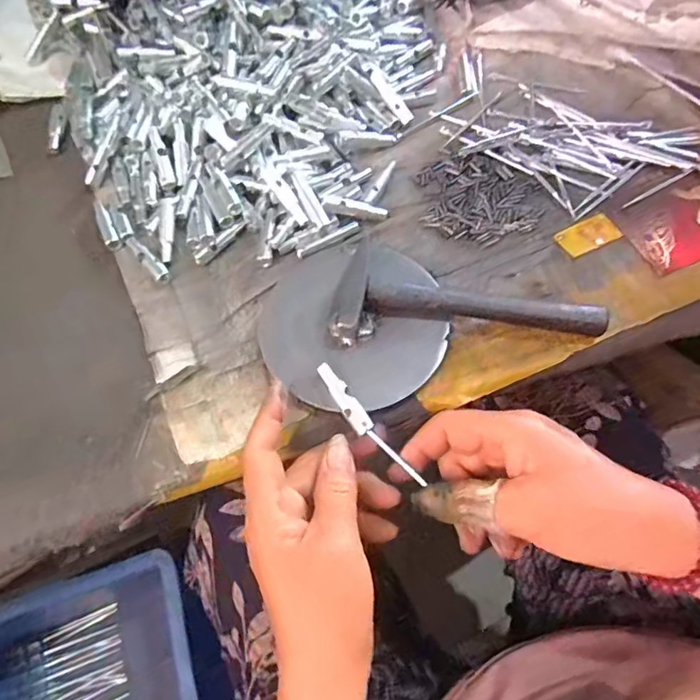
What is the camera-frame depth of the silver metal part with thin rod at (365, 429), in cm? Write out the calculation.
Edges: (319, 364), (420, 486)
Physical size across the line of sight ≈ 9.6 cm
Apparent size = √((420 - 319)² + (486 - 364)²) = 158 px
Focal length ≈ 500 px
Depth = focal length × physical size / apparent size = 500 × 9.6 / 158 = 30.4 cm
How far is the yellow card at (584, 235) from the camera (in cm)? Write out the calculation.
Edges: (560, 247), (613, 222)
Physical size across the line of sight ≈ 4.3 cm
Apparent size = √((613 - 560)² + (247 - 222)²) = 59 px
Depth = focal length × physical size / apparent size = 500 × 4.3 / 59 = 36.4 cm
